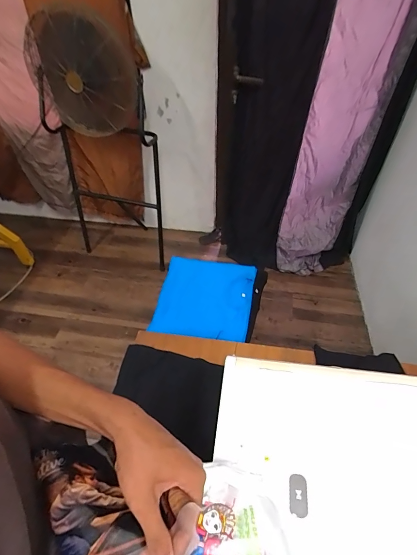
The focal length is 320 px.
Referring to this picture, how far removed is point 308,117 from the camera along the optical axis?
5.475 ft

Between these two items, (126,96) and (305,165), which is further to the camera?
(305,165)

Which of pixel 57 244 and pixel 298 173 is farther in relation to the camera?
pixel 57 244

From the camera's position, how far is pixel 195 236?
2242 millimetres

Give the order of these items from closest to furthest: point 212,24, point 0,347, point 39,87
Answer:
1. point 0,347
2. point 212,24
3. point 39,87

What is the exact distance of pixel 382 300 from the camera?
1.942m

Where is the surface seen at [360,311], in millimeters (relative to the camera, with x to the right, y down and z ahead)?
(891, 200, 1849)

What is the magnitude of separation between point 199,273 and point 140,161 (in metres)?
0.912

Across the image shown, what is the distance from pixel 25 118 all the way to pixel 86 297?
1009 millimetres

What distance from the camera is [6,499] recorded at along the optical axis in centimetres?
24.7

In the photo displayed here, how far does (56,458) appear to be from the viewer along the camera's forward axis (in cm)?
33.3

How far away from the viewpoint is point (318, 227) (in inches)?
83.07

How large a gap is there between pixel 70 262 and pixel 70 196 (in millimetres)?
422

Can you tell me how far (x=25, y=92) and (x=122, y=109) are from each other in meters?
0.526

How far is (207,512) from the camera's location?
15.68 inches

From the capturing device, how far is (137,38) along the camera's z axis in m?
1.420

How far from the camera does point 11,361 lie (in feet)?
1.083

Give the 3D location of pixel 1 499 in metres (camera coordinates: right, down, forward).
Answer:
(-0.159, 0.171, 0.242)

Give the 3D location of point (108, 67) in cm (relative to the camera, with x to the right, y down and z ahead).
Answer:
(-41.5, -87.4, 131.3)

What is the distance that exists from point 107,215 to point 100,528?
2.085m

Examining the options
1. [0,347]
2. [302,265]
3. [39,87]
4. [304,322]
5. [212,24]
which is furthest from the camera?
[302,265]

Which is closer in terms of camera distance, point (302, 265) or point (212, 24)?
point (212, 24)

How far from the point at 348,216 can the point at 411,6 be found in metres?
1.069
